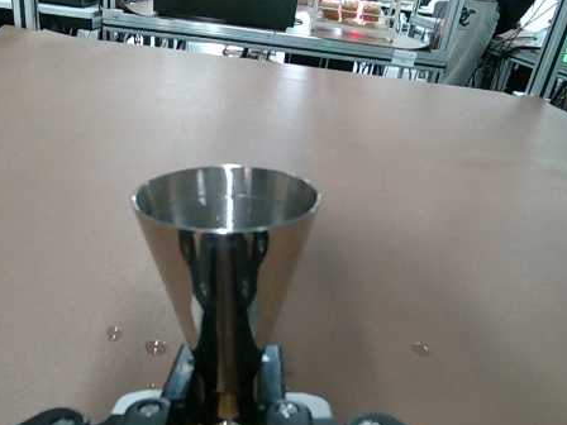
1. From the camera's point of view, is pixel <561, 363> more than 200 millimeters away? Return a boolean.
true
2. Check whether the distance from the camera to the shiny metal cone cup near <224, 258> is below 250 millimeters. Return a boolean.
true
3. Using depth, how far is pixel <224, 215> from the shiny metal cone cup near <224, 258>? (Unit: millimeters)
40 millimeters
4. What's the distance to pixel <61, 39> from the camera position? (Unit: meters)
1.015 meters
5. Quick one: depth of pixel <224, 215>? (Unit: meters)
0.146 meters
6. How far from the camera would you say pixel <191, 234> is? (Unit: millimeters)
106 millimeters
